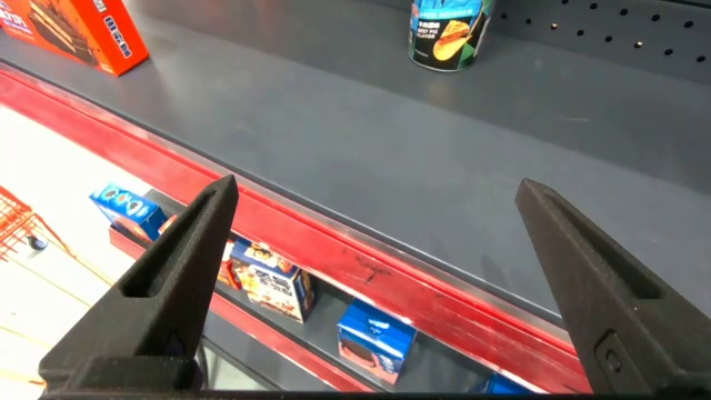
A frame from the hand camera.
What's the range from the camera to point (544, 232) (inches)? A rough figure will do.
approx. 4 inches
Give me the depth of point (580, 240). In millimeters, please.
approx. 96 millimeters
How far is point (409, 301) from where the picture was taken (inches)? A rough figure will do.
approx. 9 inches
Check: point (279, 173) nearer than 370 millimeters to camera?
yes
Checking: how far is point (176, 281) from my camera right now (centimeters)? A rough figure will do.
approx. 8 centimeters
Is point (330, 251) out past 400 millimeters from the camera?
no
